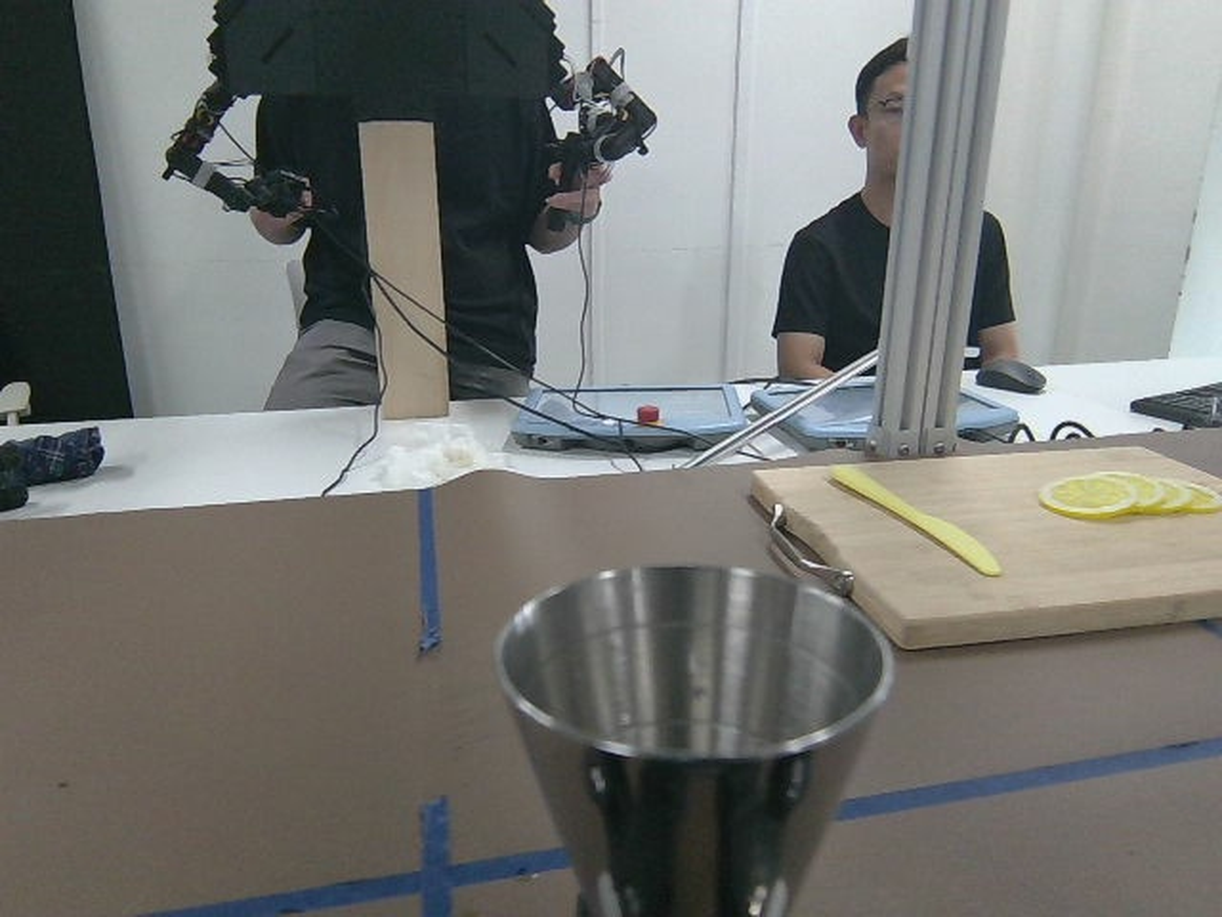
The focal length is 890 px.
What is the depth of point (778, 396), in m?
1.236
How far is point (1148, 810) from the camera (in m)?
0.333
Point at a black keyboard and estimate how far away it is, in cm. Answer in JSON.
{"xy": [1194, 405], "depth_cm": 122.4}
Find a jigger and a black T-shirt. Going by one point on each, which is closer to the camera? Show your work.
Jigger: pixel (655, 782), depth ≈ 17.1 cm
Black T-shirt: pixel (833, 276), depth ≈ 177.1 cm
Depths: 17.1 < 177.1
Closer to the camera: jigger
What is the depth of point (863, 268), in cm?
176.9
